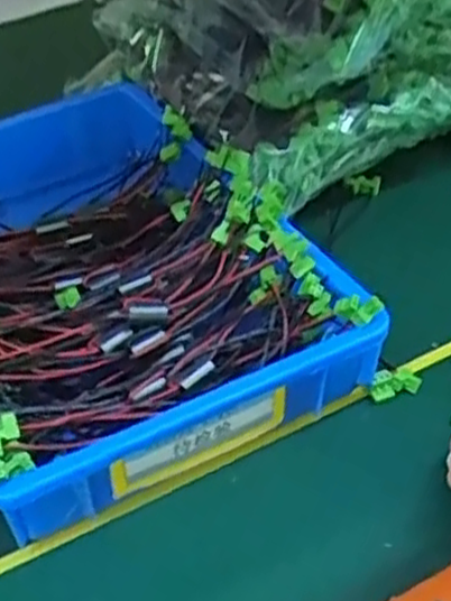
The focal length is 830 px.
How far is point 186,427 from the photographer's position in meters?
0.534

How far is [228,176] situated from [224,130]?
0.357ft

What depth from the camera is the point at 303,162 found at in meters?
0.693

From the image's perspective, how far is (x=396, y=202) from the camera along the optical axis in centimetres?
91.3

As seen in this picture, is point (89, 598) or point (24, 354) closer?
point (89, 598)

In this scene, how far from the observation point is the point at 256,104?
71.6 cm

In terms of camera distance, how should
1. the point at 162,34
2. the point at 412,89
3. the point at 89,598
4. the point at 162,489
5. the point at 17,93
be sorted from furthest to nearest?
the point at 17,93
the point at 162,34
the point at 412,89
the point at 162,489
the point at 89,598

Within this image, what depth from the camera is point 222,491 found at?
55.1 centimetres

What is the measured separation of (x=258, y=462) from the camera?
56.4 centimetres

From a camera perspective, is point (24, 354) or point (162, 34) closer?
point (24, 354)

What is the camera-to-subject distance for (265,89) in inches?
27.43

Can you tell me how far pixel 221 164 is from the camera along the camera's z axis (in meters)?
0.688

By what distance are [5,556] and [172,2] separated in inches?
21.10

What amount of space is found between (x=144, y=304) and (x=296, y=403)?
128mm

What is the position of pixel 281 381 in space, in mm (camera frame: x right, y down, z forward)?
(36, 53, 544)

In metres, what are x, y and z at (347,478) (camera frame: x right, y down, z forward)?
(0.081, 0.119, 0.552)

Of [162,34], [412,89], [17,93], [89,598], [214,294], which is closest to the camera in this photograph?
[89,598]

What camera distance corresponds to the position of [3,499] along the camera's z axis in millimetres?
474

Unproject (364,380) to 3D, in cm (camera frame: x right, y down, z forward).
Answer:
(10.0, 5.8, 60.4)

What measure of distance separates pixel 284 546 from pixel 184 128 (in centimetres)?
38.2

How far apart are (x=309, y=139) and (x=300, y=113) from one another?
39 millimetres

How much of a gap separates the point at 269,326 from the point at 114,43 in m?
0.404

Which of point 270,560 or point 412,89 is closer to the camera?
point 270,560
